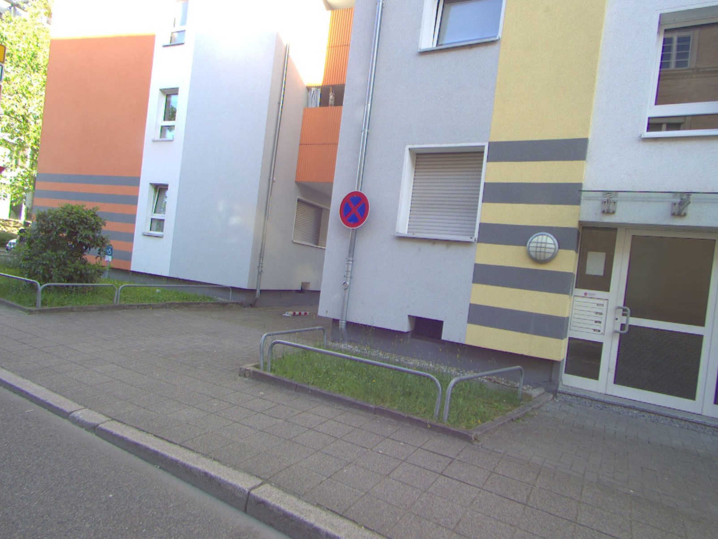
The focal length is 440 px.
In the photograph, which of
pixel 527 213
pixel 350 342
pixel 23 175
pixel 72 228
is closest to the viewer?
pixel 527 213

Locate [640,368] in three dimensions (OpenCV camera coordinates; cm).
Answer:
(356, 121, 559)

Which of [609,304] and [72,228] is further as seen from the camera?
[72,228]

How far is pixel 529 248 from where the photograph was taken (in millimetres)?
5919

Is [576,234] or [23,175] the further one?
[23,175]

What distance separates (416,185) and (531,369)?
319cm

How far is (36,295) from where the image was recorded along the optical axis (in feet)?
28.0

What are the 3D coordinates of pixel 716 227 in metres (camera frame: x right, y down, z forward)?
(4.06, -0.46, 5.05)

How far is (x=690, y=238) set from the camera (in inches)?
215

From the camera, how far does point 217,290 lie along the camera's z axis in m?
12.5

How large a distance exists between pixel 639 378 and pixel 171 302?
9261 mm

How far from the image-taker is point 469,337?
6301 mm

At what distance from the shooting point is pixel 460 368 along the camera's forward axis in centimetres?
642

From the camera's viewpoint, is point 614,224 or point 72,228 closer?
point 614,224

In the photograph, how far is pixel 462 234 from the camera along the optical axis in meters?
6.73

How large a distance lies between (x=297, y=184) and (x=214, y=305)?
443cm

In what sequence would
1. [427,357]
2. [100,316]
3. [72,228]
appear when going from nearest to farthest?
1. [427,357]
2. [100,316]
3. [72,228]

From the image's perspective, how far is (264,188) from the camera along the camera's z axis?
12.1 m

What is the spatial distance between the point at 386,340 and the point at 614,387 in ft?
10.6

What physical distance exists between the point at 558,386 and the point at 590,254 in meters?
1.76

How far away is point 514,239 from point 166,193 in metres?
11.6

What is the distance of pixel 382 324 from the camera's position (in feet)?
22.9

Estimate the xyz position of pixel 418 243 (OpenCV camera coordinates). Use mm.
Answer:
(913, -373, 6746)
